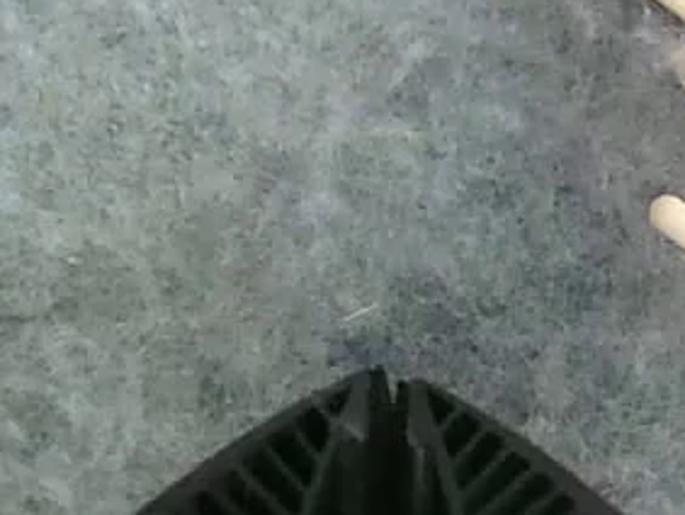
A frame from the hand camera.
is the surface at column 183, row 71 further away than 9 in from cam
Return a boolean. false
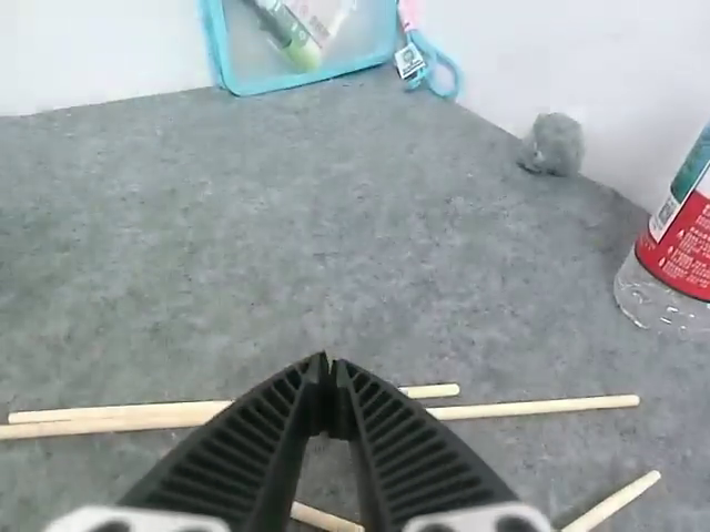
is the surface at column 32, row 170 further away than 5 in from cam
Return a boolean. true
